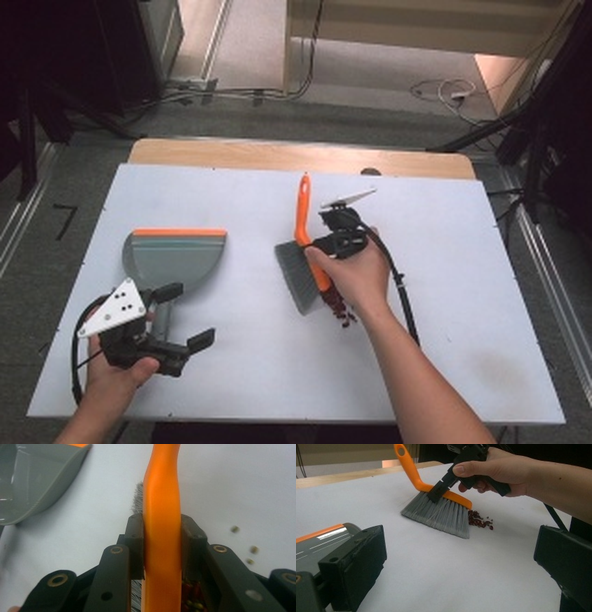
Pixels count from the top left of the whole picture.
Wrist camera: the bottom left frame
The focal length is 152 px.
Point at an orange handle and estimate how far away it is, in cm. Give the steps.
Location: (162, 514)
Opposite edges: (144, 527), (181, 528)
Apparent span = sqrt((181 - 144)^2 + (528 - 527)^2) = 37 px
Actual span ≈ 1.9 cm
Depth = focal length * actual span / apparent span = 152 * 1.9 / 37 = 7.8 cm
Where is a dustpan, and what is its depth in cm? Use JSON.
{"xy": [34, 475], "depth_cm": 23.5}
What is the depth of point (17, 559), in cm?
22.8
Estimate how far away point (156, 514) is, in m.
0.076
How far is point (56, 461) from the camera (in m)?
0.217
